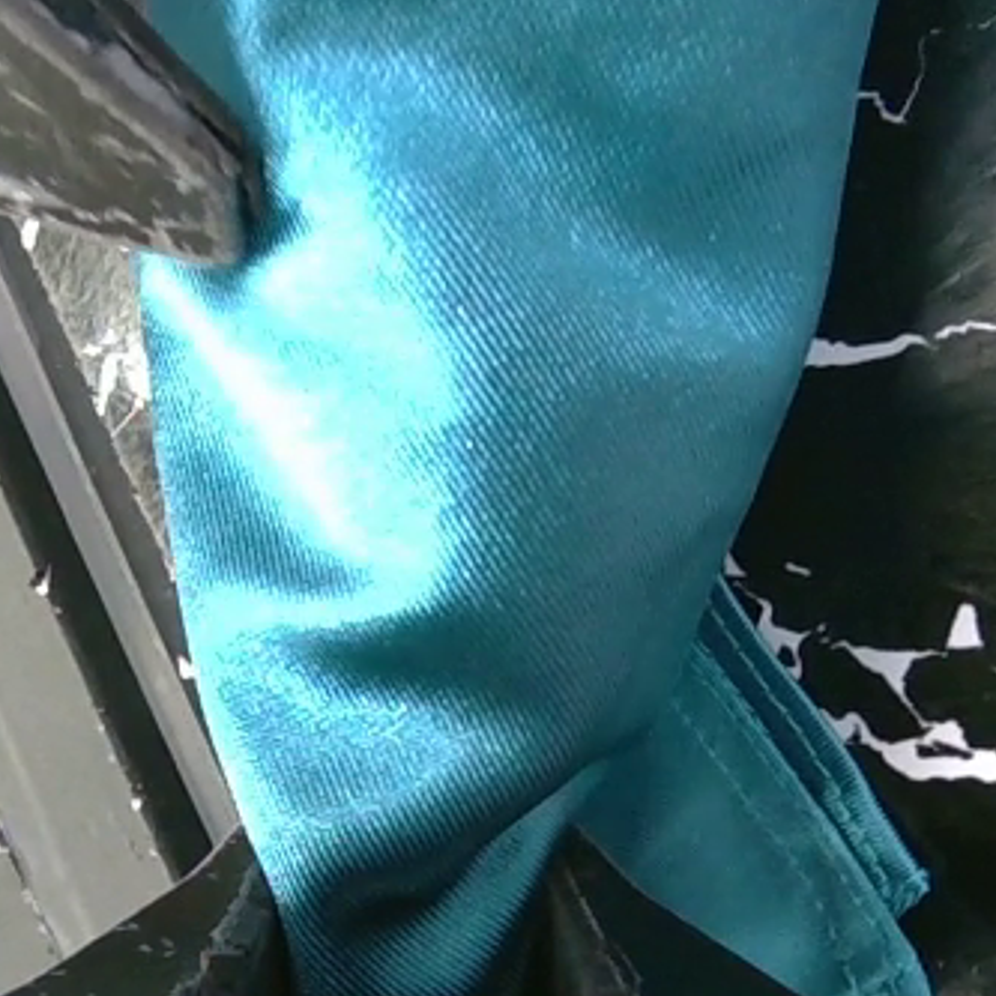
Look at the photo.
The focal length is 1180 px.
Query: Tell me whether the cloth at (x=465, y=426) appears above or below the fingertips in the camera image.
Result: Above.
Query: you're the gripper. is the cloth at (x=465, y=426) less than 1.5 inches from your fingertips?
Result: No.
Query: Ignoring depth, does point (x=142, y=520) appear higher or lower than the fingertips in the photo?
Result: Higher.
